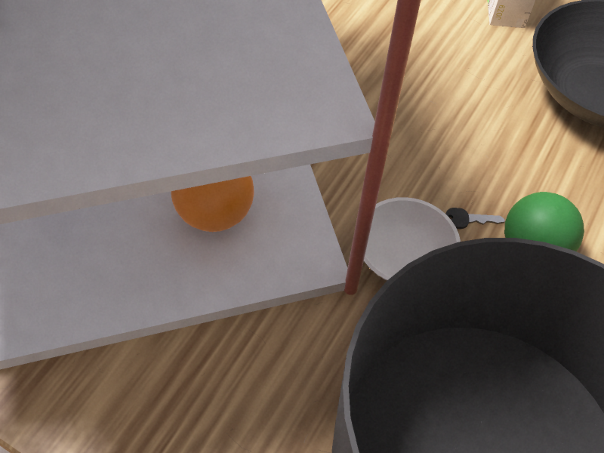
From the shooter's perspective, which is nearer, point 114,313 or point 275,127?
point 275,127

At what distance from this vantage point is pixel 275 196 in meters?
0.557

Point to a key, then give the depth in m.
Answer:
(467,218), 0.565 m

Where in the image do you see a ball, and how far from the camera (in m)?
(546,220), 0.504 m

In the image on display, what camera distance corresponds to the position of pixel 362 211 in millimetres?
438

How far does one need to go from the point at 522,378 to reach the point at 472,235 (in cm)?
12.1

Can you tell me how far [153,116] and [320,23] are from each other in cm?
12.2

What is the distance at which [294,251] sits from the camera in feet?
1.740

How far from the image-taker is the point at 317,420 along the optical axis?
47.2 cm

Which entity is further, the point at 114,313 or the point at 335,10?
the point at 335,10

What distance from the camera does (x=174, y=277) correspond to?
514 mm

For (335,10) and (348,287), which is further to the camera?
(335,10)

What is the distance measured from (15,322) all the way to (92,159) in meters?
0.182

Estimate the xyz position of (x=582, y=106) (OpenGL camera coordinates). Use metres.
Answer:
(0.230, 0.099, -0.579)

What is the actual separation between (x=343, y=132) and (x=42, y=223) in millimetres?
270

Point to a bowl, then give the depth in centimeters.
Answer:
(405, 234), 55.3 centimeters

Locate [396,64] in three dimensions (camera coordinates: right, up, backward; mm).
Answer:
(45, 77, -334)

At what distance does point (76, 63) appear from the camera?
405 millimetres

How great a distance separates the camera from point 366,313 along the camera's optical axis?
0.389 meters

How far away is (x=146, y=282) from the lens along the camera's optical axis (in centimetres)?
51.0
